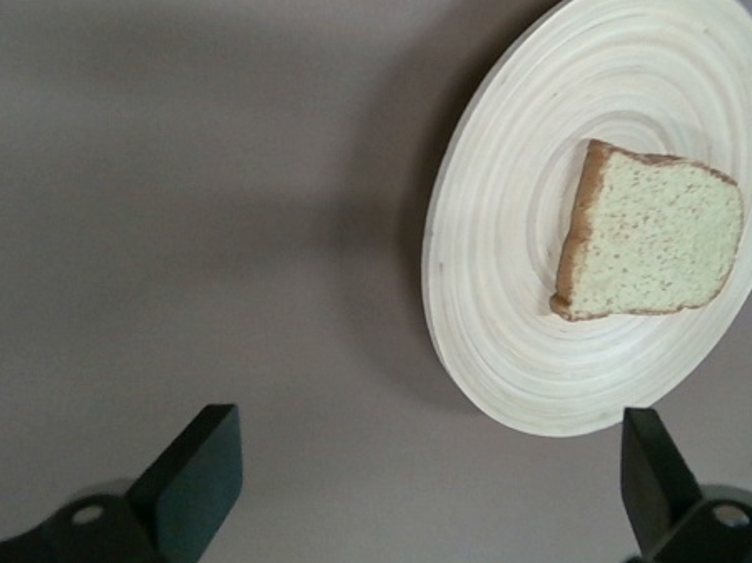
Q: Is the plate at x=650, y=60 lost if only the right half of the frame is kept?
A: no
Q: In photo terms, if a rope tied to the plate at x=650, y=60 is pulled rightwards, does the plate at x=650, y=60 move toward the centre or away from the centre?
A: away from the centre
